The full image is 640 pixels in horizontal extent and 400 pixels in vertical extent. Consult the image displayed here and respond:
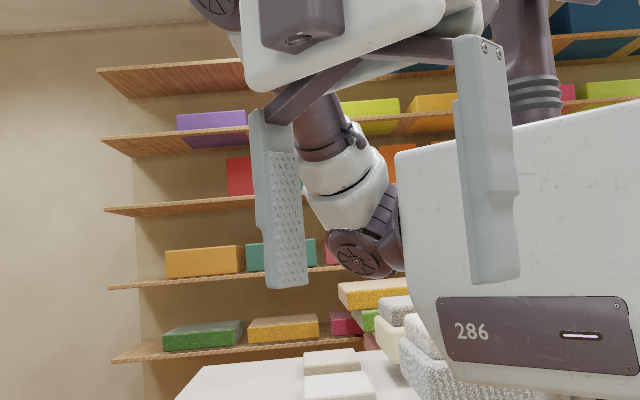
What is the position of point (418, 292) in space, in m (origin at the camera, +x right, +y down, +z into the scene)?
(0.105, 0.099, 0.590)

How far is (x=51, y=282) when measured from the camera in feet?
16.880

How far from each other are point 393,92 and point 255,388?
3.701 metres

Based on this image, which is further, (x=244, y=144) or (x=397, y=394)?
(x=244, y=144)

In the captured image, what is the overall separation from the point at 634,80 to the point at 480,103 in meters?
5.041

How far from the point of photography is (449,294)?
1.852 feet

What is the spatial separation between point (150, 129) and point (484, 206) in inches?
203.88

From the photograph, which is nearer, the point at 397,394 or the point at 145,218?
the point at 397,394

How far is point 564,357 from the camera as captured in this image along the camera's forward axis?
0.496 metres

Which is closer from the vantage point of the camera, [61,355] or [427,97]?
[427,97]

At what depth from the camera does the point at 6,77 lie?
5315 millimetres

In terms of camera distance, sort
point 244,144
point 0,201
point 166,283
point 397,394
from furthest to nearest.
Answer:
point 0,201 > point 244,144 > point 166,283 > point 397,394

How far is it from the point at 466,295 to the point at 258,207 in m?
0.334

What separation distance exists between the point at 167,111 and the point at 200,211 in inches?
39.22

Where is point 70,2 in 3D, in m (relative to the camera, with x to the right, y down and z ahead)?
(-2.181, -1.727, 4.818)

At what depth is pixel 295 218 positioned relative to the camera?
0.949 ft

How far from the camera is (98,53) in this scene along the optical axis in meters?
5.363

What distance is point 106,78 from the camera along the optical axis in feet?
14.719

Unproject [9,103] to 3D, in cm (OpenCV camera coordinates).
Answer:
(-298.1, -92.7, 529.2)

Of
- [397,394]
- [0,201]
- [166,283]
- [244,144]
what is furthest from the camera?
[0,201]

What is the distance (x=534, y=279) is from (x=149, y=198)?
15.874 feet

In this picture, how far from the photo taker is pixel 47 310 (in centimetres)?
512.0

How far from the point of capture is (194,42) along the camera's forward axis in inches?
212.60
